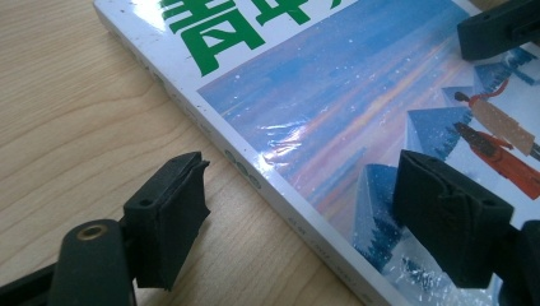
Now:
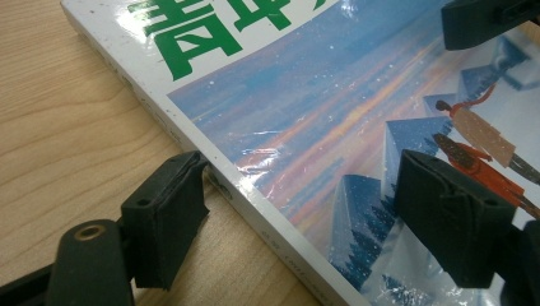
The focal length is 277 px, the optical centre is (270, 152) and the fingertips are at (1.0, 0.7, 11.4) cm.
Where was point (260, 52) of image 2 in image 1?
[282, 45]
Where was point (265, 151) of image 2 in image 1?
[291, 142]
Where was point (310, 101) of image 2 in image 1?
[332, 92]
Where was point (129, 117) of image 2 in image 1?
[161, 112]
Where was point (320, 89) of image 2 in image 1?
[342, 81]
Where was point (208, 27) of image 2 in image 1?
[231, 21]
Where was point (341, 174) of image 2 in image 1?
[364, 163]
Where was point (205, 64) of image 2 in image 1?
[231, 58]
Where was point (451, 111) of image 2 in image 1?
[469, 102]
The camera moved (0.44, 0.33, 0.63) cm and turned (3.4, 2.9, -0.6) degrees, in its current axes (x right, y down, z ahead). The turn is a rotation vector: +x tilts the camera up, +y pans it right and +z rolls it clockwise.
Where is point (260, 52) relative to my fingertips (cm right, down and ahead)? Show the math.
In image 1: (282, 45)
Lens distortion: small
Corrected for the turn = (282, 45) rotated by (-3.4, -2.9, 0.6) degrees = (269, 64)
Disparity in y = 64 − 52 = 12 px
Pixels from centre = 64 − 152 = -88 px
Depth = (focal length × move down − pixels from centre × move ahead) / disparity = (277 × 0.33 − (-88) × 0.63) / 12 = (91.41 − (-55.44)) / 12 = 146.85 / 12 = 12.2 cm
Right of the camera = (x − centre x) × depth / focal length = (260 − 270) × 12.2 / 277 = -0.4 cm
Down from the camera = (y − centre y) × depth / focal length = (52 − 152) × 12.2 / 277 = -4.4 cm
Offset = (right, down, depth) − fingertips = (-0.4, -4.4, 12.2) − (1.0, 0.7, 11.4) = (-1.4, -5.1, 0.8) cm
If I closed now, would that point be between the fingertips? no
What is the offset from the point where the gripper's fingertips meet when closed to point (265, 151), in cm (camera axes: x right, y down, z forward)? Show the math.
In image 1: (291, 142)
Lens distortion: small
Corrected for the turn = (291, 142) rotated by (-3.4, -2.9, 0.6) degrees = (277, 159)
Disparity in x = 277 − 265 = 12 px
Pixels from centre = 277 − 270 = 7 px
Depth = (focal length × move right − pixels from centre × move ahead) / disparity = (277 × 0.44 − 7 × 0.63) / 12 = (121.88 − 4.41) / 12 = 117.47 / 12 = 9.8 cm
Right of the camera = (x − centre x) × depth / focal length = (265 − 270) × 9.8 / 277 = -0.2 cm
Down from the camera = (y − centre y) × depth / focal length = (151 − 152) × 9.8 / 277 = 0.0 cm
Offset = (right, down, depth) − fingertips = (-0.2, 0.0, 9.8) − (1.0, 0.7, 11.4) = (-1.2, -0.7, -1.6) cm
If I closed now, would that point be between the fingertips? maybe
